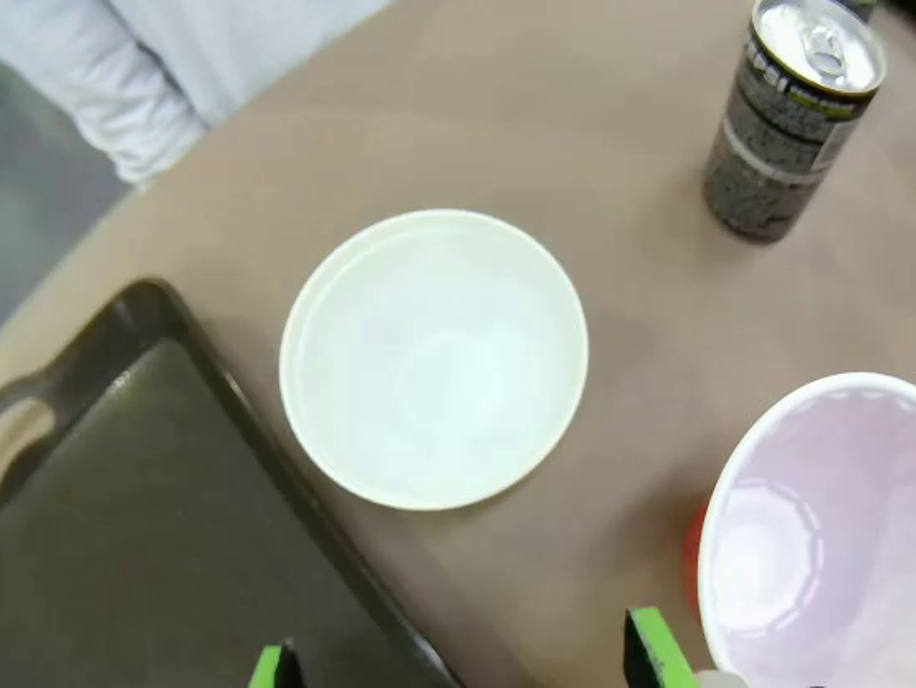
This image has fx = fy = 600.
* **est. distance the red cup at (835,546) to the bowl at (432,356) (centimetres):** 18.8
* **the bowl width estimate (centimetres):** 11.2
